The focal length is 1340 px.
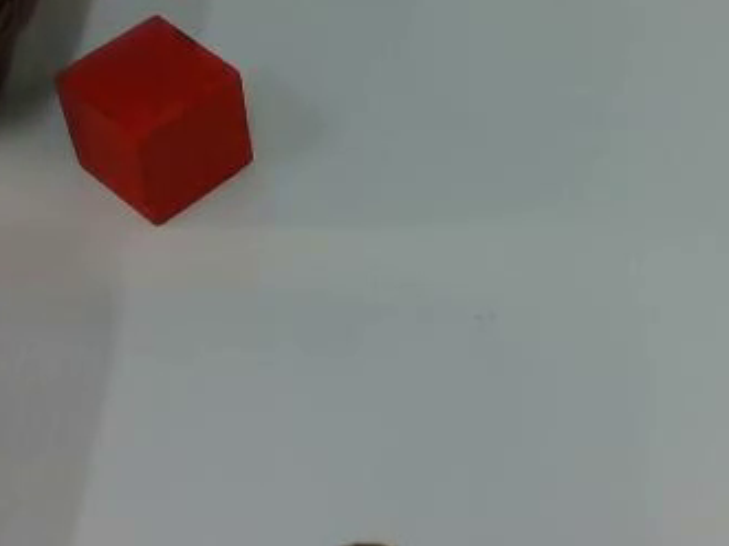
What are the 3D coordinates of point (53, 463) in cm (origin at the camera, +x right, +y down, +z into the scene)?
(-10.2, 6.3, 45.7)

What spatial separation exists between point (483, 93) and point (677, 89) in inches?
3.23

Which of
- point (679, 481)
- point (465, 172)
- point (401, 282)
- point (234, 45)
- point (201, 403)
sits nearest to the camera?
point (679, 481)

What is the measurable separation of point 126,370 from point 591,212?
0.18 meters

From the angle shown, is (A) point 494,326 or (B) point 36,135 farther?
(B) point 36,135

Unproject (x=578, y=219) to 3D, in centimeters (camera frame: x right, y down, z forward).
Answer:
(8.2, -2.1, 51.3)

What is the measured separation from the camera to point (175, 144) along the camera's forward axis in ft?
1.66

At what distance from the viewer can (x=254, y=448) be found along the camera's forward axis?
455 millimetres

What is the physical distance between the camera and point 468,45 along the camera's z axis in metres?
0.58

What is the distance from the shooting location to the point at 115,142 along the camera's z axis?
503 mm

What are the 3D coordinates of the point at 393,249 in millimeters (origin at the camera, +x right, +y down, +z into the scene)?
(11, -9, 509)

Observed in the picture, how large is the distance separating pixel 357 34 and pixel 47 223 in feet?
0.52

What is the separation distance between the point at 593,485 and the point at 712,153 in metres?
0.17

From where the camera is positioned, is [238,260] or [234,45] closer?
[238,260]

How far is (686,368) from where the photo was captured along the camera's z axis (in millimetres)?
465

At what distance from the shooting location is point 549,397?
0.46 m

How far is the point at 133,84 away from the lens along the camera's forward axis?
19.90 inches

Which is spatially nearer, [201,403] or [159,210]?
[201,403]

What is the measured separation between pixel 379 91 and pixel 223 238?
101 millimetres

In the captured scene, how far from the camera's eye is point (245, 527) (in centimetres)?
43.6

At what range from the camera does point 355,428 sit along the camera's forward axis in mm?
458

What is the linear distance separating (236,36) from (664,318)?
0.763 feet

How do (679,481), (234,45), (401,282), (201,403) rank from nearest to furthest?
1. (679,481)
2. (201,403)
3. (401,282)
4. (234,45)
